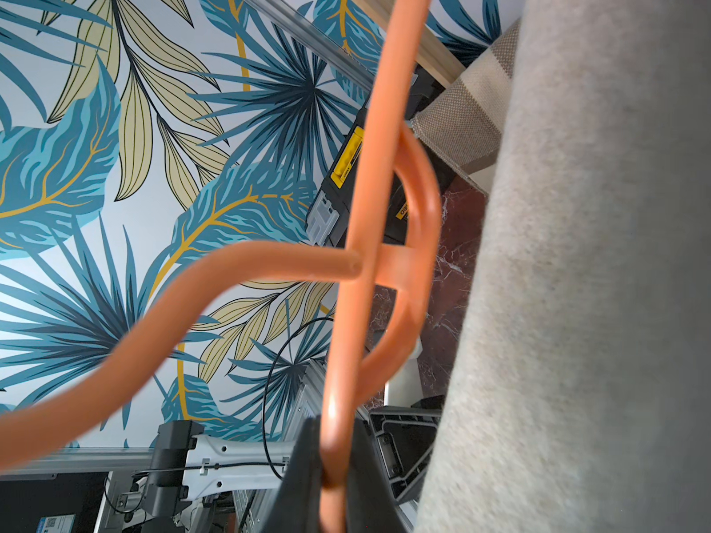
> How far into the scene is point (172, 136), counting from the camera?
It's roughly 58.8 cm from the lens.
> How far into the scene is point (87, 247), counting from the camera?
It's roughly 55.1 cm from the lens.
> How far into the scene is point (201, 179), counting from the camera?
It's roughly 63.7 cm from the lens.
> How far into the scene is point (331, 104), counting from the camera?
It's roughly 76.2 cm from the lens.
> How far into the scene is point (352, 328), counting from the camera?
It's roughly 6.9 cm from the lens.
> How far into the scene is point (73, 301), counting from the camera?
It's roughly 55.9 cm from the lens.
